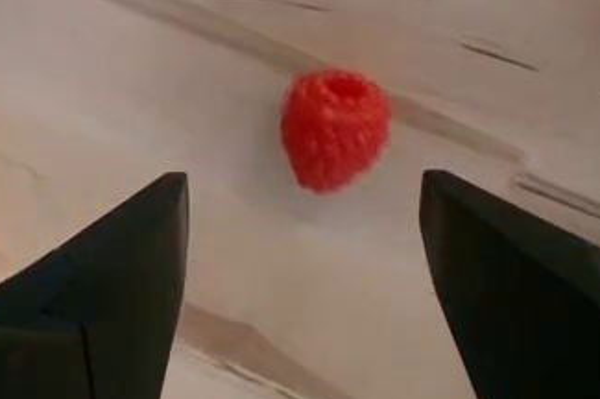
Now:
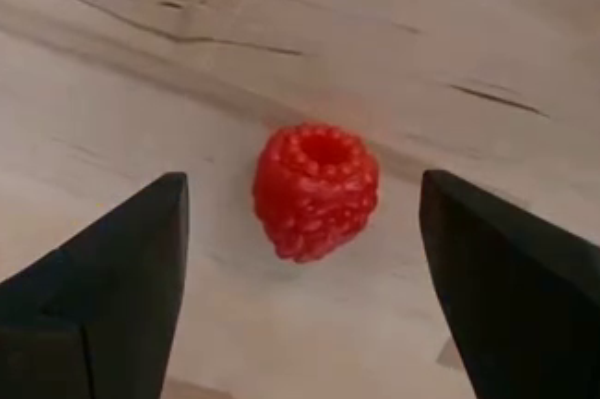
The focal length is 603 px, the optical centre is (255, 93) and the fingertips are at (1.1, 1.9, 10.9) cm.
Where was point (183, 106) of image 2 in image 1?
[222, 53]
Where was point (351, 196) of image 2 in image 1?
[366, 127]
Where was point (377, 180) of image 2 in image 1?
[389, 119]
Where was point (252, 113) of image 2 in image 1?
[281, 61]
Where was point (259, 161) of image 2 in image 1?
[288, 100]
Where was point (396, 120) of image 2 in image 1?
[406, 71]
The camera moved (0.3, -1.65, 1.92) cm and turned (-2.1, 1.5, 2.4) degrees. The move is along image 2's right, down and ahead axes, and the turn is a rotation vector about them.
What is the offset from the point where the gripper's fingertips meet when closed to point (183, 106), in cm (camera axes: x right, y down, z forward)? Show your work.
Match in image 1: (222, 53)
Lens distortion: small
Without the rotation = (222, 53) rotated by (2.1, -1.5, -2.4) degrees = (204, 32)
Parallax in y = 32 − 106 = -74 px
Pixels from centre = 32 − 93 = -61 px
Depth = (focal length × move down − pixels from centre × move ahead) / parallax = (603 × (-1.65) − (-61) × 1.92) / (-74) = (-994.95 − (-117.12)) / (-74) = -877.83 / (-74) = 11.9 cm
Right of the camera = (x − centre x) × depth / focal length = (183 − 255) × 11.9 / 603 = -1.4 cm
Down from the camera = (y − centre y) × depth / focal length = (106 − 93) × 11.9 / 603 = 0.3 cm
Offset = (right, down, depth) − fingertips = (-1.4, 0.3, 11.9) − (1.1, 1.9, 10.9) = (-2.5, -1.6, 1.0) cm
Between the fingers? maybe
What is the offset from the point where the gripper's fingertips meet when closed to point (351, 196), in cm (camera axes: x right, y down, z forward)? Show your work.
Match in image 1: (366, 127)
Lens distortion: small
Without the rotation = (366, 127) rotated by (2.1, -1.5, -2.4) degrees = (350, 100)
Parallax in y = 100 − 196 = -96 px
Pixels from centre = 100 − 93 = 7 px
Depth = (focal length × move down − pixels from centre × move ahead) / parallax = (603 × (-1.65) − 7 × 1.92) / (-96) = (-994.95 − 13.44) / (-96) = -1008.39 / (-96) = 10.5 cm
Right of the camera = (x − centre x) × depth / focal length = (351 − 255) × 10.5 / 603 = 1.7 cm
Down from the camera = (y − centre y) × depth / focal length = (196 − 93) × 10.5 / 603 = 1.8 cm
Offset = (right, down, depth) − fingertips = (1.7, 1.8, 10.5) − (1.1, 1.9, 10.9) = (0.6, -0.1, -0.4) cm
Between the fingers? yes
